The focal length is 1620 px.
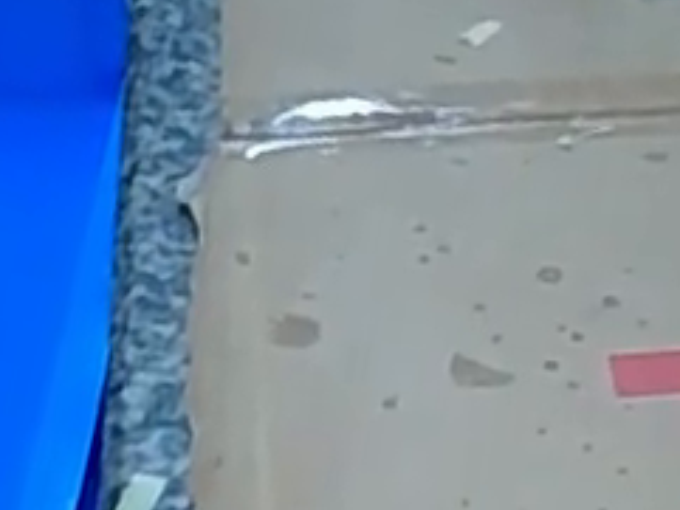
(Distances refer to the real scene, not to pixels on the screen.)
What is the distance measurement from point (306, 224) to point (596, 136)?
0.087 m

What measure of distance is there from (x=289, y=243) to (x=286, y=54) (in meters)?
0.094

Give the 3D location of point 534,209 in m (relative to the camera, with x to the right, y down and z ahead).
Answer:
(0.051, -0.012, 0.424)

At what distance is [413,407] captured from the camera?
37.0 cm

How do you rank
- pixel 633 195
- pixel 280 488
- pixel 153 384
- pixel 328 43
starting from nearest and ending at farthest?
pixel 280 488 < pixel 153 384 < pixel 633 195 < pixel 328 43

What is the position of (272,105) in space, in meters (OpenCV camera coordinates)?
(-0.018, -0.042, 0.468)

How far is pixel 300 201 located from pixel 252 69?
0.224 feet

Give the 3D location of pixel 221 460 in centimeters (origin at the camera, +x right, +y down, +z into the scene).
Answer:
(-2.5, 4.5, 35.7)

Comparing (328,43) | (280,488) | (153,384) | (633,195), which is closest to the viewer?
(280,488)

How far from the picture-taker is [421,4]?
51.5 cm

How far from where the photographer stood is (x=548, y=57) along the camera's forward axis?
47.9 cm

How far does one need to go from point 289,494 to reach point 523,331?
7.2 cm

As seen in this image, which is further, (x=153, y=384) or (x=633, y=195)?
(x=633, y=195)

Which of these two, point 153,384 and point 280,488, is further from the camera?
point 153,384

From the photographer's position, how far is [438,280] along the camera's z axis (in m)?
0.406

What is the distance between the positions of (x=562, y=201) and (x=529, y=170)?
16mm

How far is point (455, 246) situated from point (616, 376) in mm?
59

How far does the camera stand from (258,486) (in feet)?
1.157

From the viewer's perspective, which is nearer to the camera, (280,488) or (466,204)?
(280,488)

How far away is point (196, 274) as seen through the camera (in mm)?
418

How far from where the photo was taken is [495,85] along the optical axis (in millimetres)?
471

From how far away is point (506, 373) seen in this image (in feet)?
1.239

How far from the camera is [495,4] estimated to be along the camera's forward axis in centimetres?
50.8
